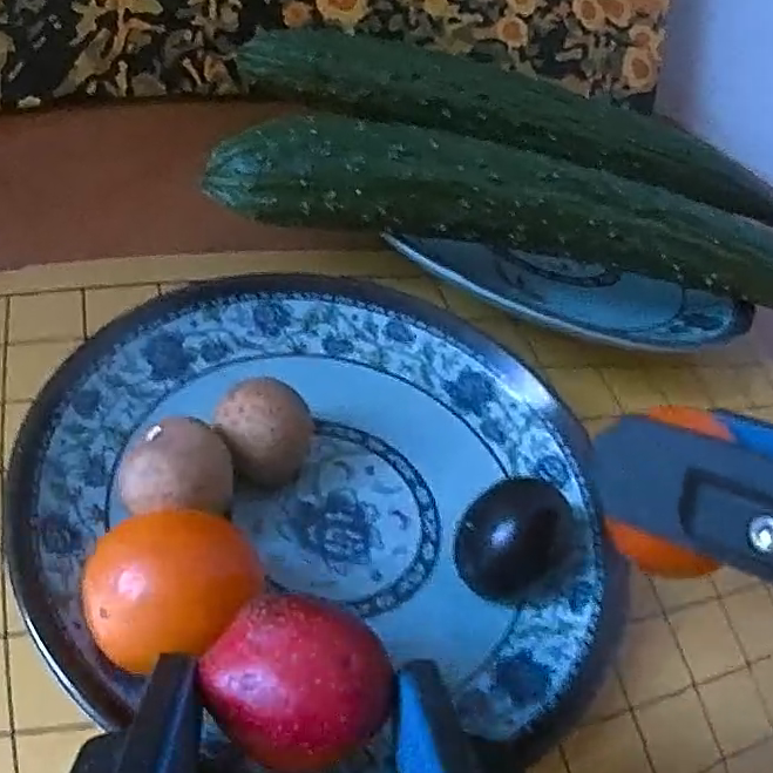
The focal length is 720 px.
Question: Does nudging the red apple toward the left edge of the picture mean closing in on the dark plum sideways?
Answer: No

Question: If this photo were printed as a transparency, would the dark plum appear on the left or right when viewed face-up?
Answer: Right

